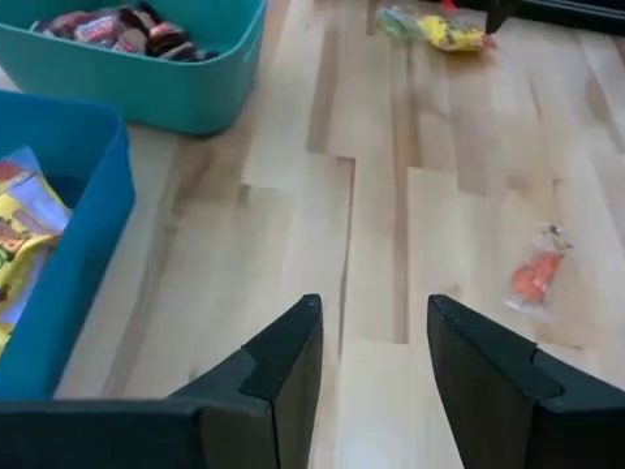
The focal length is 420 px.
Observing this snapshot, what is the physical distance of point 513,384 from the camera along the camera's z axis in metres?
0.062

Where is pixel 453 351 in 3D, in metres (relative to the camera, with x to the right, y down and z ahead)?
(0.029, 0.024, 0.085)

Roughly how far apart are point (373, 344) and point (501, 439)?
202 millimetres

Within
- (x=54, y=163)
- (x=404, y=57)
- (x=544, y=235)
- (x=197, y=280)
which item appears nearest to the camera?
(x=197, y=280)

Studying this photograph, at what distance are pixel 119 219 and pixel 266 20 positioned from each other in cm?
28.2

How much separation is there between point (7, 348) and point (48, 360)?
4.3cm

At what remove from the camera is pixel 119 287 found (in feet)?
0.896

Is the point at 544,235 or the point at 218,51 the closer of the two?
the point at 544,235

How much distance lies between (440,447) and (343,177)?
20.2 centimetres

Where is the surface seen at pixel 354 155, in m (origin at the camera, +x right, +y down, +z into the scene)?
(0.036, -0.066, 0.352)

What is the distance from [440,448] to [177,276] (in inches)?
7.55

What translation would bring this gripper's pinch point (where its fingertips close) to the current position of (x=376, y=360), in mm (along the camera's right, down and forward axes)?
(23, 58, 151)

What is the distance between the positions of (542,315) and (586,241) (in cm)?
8.7

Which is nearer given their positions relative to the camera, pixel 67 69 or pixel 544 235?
pixel 67 69

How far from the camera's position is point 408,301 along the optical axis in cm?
28.3

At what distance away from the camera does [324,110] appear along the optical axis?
0.380 meters

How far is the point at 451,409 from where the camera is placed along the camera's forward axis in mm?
88

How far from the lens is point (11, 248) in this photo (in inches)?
8.85

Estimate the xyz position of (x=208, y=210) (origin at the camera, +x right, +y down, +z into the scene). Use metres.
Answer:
(-0.074, -0.017, 0.310)

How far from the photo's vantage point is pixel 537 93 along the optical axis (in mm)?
425

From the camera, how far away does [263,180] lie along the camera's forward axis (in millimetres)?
330

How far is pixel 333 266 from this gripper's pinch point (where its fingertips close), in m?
0.185

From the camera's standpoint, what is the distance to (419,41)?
45.4 centimetres

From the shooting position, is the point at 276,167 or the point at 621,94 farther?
the point at 621,94

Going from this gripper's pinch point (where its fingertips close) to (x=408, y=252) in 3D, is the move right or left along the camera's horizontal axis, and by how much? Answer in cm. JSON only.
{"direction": "right", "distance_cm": 5.3}

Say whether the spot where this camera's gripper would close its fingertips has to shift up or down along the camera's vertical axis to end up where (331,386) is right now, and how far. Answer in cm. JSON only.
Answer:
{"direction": "down", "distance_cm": 7.0}

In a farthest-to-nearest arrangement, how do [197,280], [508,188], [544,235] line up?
[508,188] → [544,235] → [197,280]
